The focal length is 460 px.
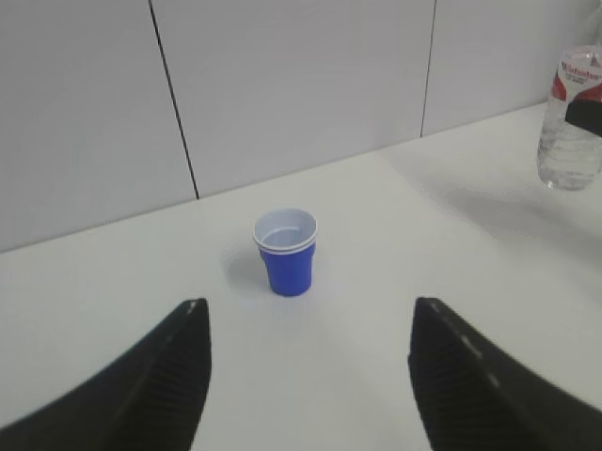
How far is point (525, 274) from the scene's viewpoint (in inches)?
17.93

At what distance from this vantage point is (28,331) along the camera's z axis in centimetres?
45.0

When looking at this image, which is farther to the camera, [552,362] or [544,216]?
[544,216]

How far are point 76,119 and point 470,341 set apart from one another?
1.697 ft

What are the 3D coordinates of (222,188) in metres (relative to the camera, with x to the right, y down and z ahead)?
(-0.108, -0.030, 0.636)

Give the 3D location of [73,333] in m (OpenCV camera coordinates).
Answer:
(-0.217, 0.118, 0.446)

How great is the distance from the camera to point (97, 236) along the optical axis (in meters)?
0.548

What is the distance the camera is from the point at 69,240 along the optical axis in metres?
0.547

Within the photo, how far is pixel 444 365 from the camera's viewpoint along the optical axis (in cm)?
9.5

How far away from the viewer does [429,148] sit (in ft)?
2.158

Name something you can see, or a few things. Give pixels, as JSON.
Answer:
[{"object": "bottle", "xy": [572, 122]}]

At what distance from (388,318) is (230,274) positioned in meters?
0.166

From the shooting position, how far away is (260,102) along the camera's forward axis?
1.927 feet

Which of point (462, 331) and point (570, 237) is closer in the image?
point (462, 331)

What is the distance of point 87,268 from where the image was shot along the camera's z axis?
1.676 feet

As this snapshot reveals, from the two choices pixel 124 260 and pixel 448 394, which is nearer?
pixel 448 394

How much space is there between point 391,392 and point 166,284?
0.248 metres

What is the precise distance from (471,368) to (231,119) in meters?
0.534
